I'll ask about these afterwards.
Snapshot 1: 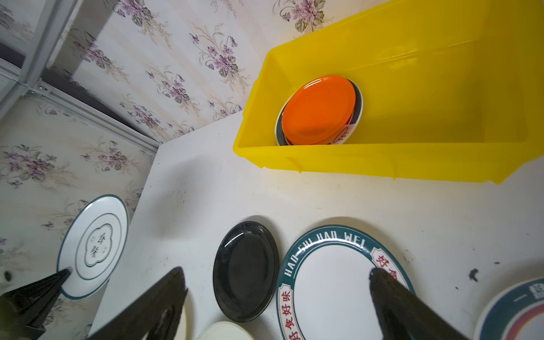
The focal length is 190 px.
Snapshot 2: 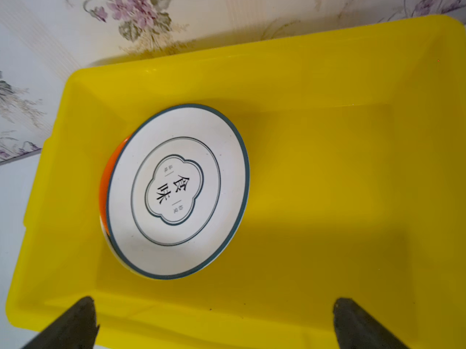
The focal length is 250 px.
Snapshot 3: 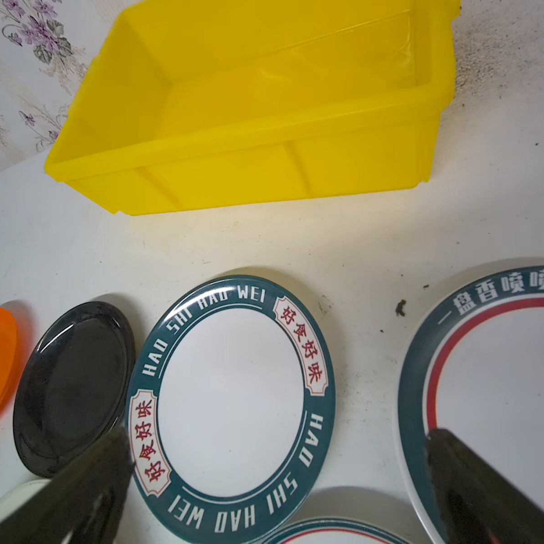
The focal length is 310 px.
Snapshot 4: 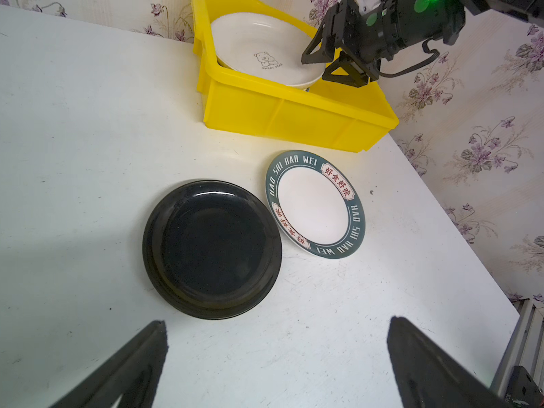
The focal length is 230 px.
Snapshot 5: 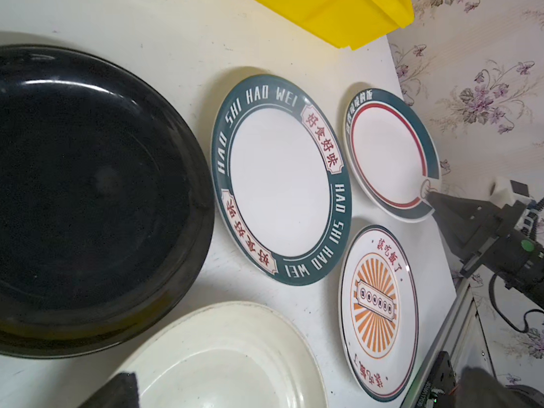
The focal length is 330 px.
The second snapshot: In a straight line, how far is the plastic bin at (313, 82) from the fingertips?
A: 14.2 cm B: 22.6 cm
B: 22.6 cm
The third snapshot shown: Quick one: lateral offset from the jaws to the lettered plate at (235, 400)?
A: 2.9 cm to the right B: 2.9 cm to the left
B: 2.9 cm to the left
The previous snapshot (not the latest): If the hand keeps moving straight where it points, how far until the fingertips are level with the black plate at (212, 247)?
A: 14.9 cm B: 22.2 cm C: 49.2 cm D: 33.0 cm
A: 14.9 cm
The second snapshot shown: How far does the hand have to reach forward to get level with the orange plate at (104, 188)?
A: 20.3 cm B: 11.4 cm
A: 20.3 cm
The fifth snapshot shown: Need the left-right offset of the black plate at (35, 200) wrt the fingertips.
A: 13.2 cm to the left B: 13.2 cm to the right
A: 13.2 cm to the left
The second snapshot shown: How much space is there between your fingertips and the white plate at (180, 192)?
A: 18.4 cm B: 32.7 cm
A: 18.4 cm
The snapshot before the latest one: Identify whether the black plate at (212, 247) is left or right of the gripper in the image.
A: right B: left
B: left
